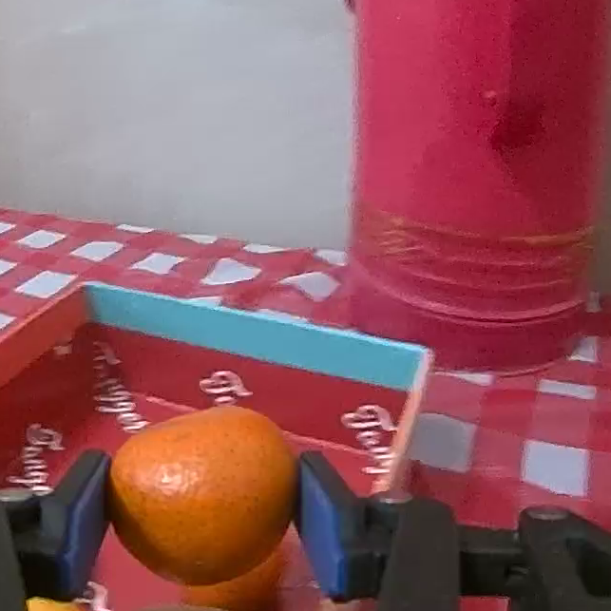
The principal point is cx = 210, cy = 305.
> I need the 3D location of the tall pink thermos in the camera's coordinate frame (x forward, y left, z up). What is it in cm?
(28.9, -12.2, 10.6)
